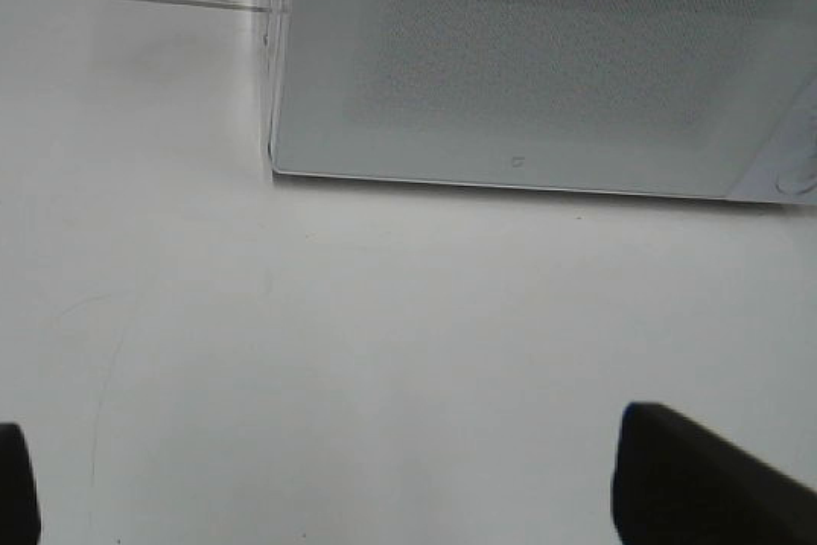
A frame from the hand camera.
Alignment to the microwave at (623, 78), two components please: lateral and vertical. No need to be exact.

193 millimetres right, 31 millimetres up.

